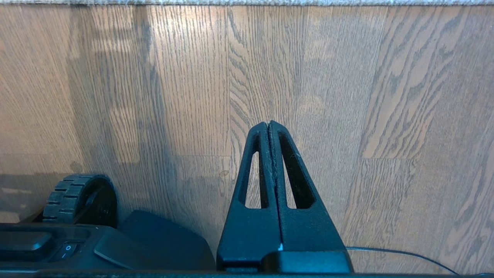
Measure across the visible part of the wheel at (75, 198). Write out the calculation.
Actual size ~ 12.7 cm
Endpoints: (48, 197), (116, 200)
Apparent size = sqrt((116 - 48)**2 + (200 - 197)**2) = 68 px
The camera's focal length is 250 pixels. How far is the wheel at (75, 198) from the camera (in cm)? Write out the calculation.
Depth = focal length * actual size / apparent size = 250 * 12.7 / 68 = 46.7 cm
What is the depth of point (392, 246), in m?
0.573
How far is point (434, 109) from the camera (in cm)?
44.4
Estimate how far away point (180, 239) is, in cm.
52.7
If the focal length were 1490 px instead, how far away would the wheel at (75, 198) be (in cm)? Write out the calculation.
Depth = focal length * actual size / apparent size = 1490 * 12.7 / 68 = 278.3 cm
